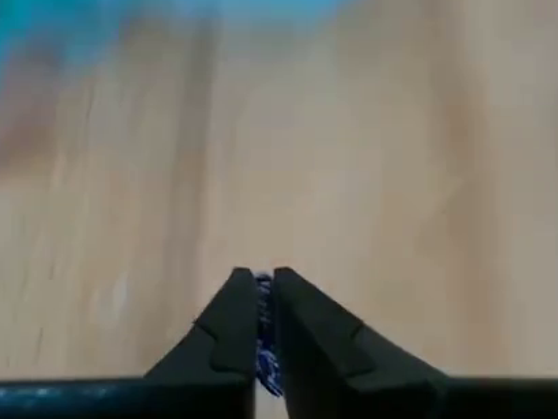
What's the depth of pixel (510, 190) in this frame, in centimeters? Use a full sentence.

From the viewpoint of this photo, pixel (510, 190) is 18cm away.

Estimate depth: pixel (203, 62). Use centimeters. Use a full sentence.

The distance between the lens and pixel (203, 62) is 16cm.

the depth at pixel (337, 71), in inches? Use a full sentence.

The estimated depth of pixel (337, 71) from the camera is 7in.

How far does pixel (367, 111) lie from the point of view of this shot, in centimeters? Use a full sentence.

Pixel (367, 111) sits 18cm from the camera.

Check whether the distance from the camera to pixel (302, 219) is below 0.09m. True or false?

false

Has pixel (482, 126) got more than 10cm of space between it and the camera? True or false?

true

